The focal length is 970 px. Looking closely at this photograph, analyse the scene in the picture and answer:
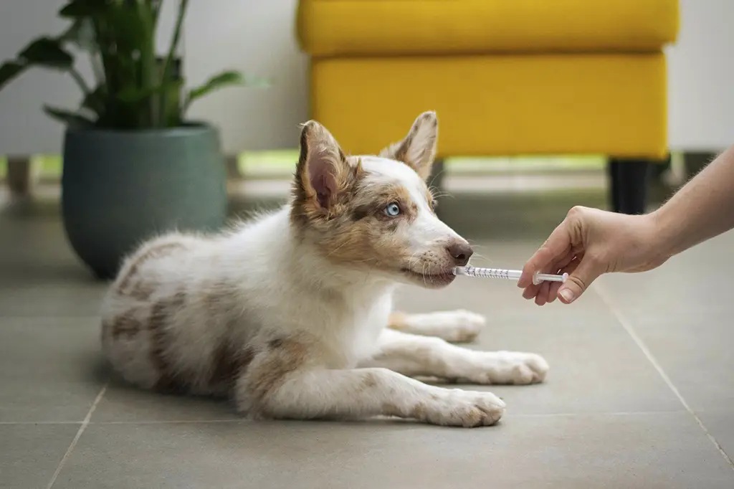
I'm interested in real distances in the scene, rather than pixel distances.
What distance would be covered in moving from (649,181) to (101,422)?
3.26 meters

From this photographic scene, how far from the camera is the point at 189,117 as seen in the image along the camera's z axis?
153 inches

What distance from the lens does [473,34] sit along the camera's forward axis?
329 centimetres

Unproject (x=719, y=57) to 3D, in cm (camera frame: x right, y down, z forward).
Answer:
(135, -72, 371)

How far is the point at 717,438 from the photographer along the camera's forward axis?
189cm

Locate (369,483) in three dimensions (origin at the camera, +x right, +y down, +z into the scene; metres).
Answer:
(0.00, 0.42, 1.70)

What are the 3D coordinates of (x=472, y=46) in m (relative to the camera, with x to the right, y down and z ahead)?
(0.36, -0.68, 3.32)

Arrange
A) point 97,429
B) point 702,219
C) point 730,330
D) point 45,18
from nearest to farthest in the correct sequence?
point 702,219, point 97,429, point 730,330, point 45,18

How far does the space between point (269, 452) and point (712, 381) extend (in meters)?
1.05

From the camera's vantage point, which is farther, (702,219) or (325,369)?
(325,369)

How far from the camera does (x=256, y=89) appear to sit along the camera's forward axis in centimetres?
381

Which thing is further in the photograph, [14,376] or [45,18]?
[45,18]

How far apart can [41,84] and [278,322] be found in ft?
7.58

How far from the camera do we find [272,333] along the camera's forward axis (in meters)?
2.02

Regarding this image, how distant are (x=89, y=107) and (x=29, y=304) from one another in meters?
0.68

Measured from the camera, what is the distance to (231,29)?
3.77 m

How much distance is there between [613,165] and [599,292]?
3.17ft

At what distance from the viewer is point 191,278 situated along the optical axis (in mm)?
2207

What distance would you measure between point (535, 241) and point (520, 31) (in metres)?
0.79

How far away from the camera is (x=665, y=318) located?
8.88ft

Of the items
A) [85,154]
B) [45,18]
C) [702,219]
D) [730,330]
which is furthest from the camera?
[45,18]

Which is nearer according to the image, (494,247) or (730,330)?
(730,330)

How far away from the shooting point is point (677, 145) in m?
3.77
